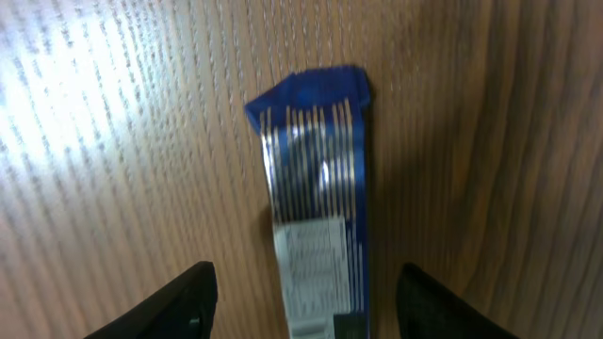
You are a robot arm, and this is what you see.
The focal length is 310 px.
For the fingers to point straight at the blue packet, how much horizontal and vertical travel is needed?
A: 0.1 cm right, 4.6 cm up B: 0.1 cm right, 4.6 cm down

A

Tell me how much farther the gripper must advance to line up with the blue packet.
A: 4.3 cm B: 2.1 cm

B

